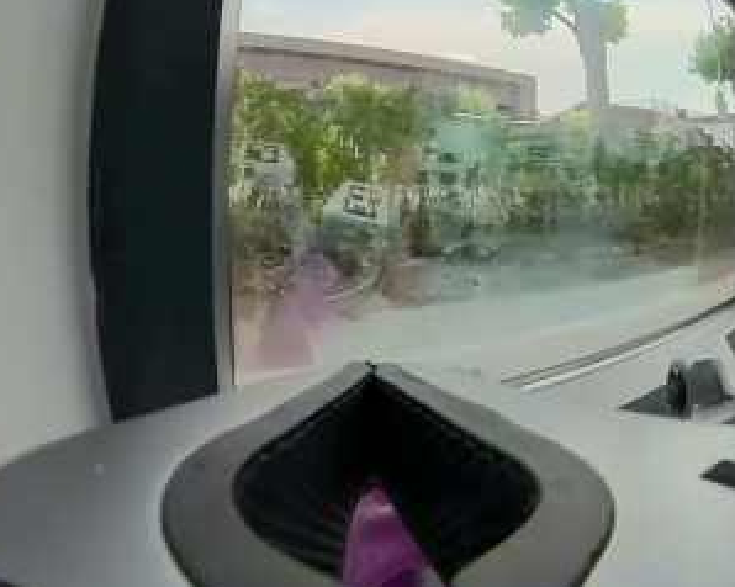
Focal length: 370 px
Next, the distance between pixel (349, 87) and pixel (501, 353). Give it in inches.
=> Straight line: 11.7 inches.
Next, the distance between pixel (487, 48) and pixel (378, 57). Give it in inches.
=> Straight line: 4.4 inches.
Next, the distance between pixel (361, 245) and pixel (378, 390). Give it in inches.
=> Straight line: 8.2 inches.
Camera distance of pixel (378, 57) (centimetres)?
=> Close to 26.0 centimetres.
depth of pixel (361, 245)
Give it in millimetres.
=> It's roughly 305 millimetres from the lens.
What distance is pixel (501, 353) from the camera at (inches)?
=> It's about 15.0 inches away.
